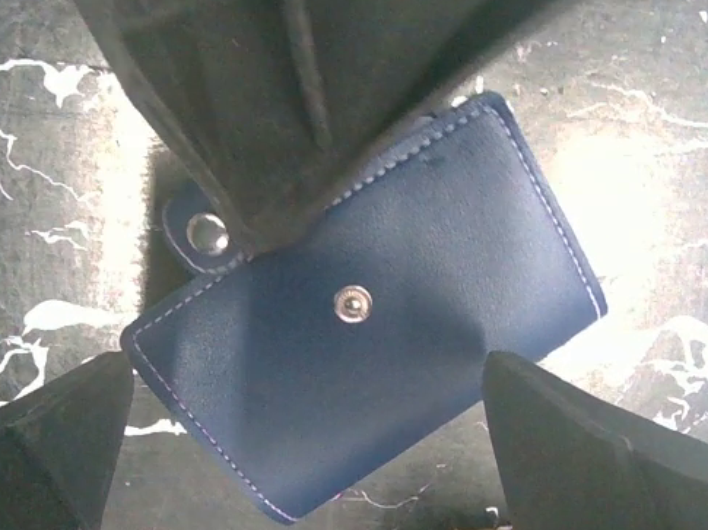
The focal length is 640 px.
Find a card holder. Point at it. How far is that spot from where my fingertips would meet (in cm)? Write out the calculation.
Where the fingertips would meet: pixel (281, 357), depth ≈ 14.9 cm
Card holder: pixel (320, 342), depth ≈ 15.1 cm
Forward = object depth - fingertip depth = 15.1 - 14.9 = 0.2 cm
Right of the fingertips ≈ 0.9 cm
Down from the fingertips ≈ -0.3 cm
Total distance = √(forward² + right² + down²) = √(0.2² + 0.9² + (-0.3)²) = 1.0 cm
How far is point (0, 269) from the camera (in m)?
0.173
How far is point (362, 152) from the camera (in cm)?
11.7
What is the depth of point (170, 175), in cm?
16.8
